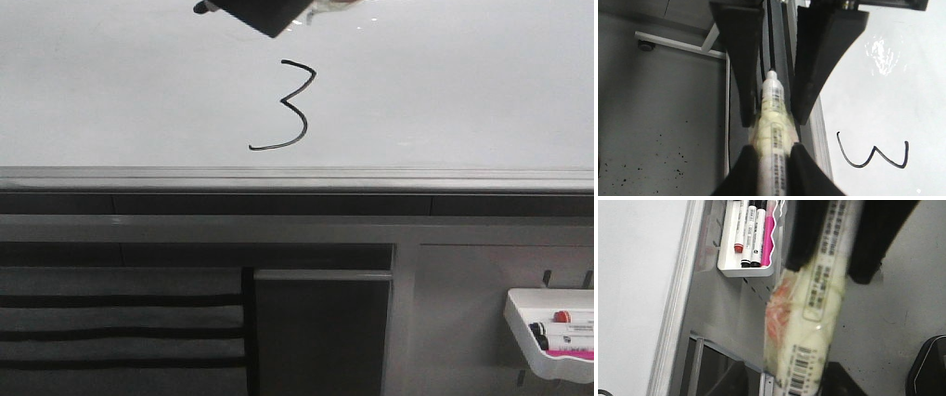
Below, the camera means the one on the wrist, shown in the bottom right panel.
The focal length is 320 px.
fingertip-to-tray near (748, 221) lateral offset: Left: 2.0 inches.
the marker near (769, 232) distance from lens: 19.8 inches.
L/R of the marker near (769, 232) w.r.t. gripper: Left.
